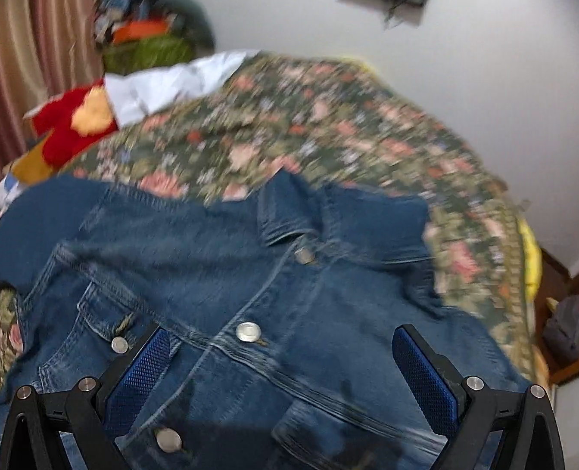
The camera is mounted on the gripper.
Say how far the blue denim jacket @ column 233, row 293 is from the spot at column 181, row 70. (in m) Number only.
0.651
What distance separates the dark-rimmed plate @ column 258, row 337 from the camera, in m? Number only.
Not in the image.
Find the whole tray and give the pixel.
No whole tray in view.
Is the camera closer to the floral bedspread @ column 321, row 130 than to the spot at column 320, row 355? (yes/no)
No.
